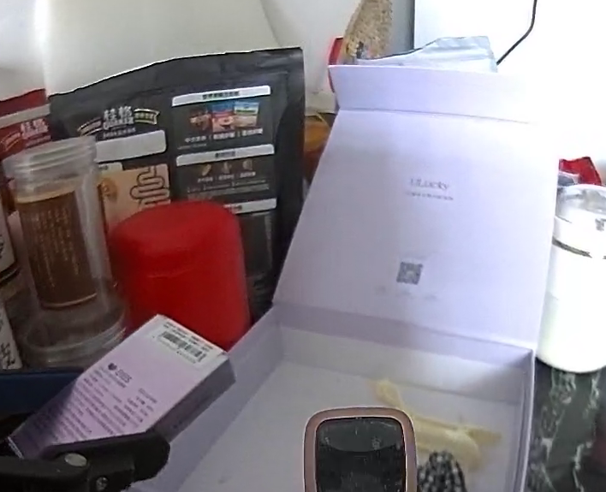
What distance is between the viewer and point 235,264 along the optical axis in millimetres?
394

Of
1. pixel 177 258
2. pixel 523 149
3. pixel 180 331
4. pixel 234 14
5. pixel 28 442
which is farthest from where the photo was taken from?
pixel 234 14

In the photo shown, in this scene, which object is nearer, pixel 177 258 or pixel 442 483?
pixel 442 483

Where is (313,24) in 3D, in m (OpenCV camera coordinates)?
(0.009, -0.386, 0.855)

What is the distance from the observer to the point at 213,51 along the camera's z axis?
638 mm

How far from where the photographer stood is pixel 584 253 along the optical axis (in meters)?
0.395

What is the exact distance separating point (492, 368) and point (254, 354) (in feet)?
0.631

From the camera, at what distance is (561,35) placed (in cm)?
87.1

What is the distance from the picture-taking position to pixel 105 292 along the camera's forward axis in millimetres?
337

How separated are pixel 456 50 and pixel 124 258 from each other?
1.518ft

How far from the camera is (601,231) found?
378 mm

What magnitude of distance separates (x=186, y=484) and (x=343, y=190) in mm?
290

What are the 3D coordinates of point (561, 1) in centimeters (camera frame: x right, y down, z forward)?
(46.6, -49.8, 85.1)

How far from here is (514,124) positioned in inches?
18.43

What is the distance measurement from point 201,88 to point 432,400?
0.335 meters

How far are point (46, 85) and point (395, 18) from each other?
2.884 ft

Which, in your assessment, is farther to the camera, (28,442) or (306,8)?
(306,8)

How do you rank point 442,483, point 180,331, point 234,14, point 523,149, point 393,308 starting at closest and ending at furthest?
point 180,331 < point 442,483 < point 393,308 < point 523,149 < point 234,14

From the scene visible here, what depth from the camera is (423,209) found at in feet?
1.482

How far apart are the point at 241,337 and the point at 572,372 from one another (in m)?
0.300

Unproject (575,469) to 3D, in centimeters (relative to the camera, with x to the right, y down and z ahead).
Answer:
(19.8, 15.6, 31.9)

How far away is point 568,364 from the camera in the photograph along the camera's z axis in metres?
0.426

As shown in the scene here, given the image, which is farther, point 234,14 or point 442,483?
point 234,14
